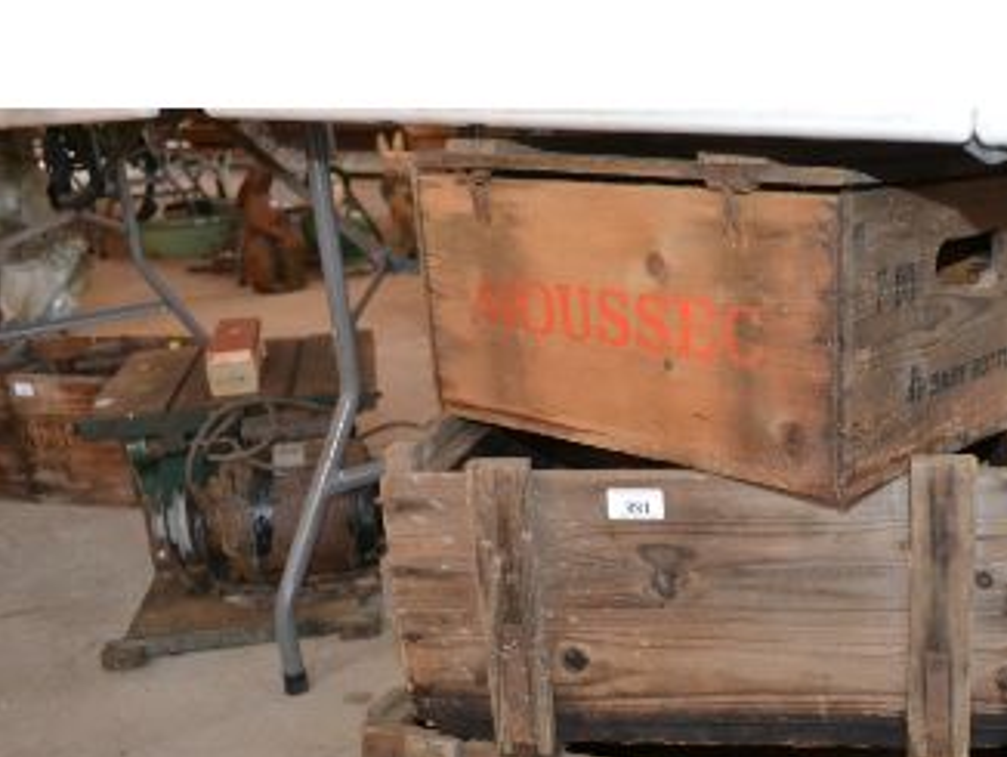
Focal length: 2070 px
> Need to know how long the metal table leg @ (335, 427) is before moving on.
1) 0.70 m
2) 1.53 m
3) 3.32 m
1
